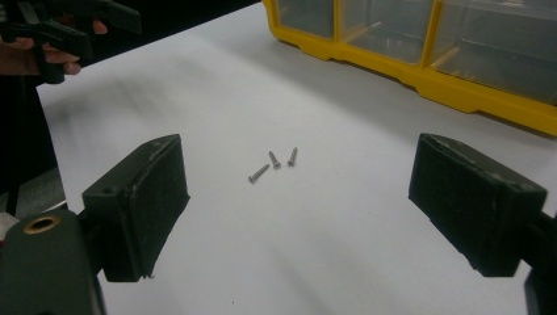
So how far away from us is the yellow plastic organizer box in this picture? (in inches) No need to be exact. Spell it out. ten inches
